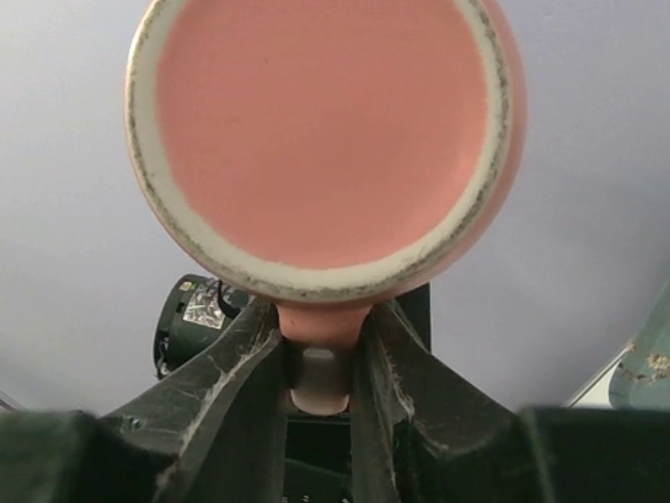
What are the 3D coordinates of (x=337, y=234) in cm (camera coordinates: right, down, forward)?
(0.0, -0.3, 9.7)

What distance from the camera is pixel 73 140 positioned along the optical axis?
25.64 inches

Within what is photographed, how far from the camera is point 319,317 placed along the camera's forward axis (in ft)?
0.36

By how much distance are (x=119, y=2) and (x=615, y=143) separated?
52.6cm

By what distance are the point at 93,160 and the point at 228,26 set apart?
2.018 feet

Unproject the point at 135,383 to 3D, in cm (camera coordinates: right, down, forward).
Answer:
(-23.2, 15.3, 73.3)

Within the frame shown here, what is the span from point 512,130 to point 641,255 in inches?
26.27

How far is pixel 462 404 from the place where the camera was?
0.277ft

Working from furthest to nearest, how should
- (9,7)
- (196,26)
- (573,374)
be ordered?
(573,374) > (9,7) > (196,26)

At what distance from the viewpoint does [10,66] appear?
2.064 feet

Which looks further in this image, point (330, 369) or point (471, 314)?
point (471, 314)

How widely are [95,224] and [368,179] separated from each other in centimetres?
64.0

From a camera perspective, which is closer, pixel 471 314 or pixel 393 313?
pixel 393 313

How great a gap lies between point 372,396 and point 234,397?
19 mm

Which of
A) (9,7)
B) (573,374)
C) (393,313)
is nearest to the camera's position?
(393,313)

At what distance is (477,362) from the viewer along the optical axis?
719 millimetres

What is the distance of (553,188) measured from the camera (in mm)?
666

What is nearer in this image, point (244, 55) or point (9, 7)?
point (244, 55)

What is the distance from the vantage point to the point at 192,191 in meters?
0.10

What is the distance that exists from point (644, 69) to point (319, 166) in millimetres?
649

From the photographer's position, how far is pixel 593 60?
63.1 cm

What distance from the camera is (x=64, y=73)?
2.072 feet

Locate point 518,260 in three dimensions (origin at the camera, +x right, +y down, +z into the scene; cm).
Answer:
(20.0, 1.0, 68.7)
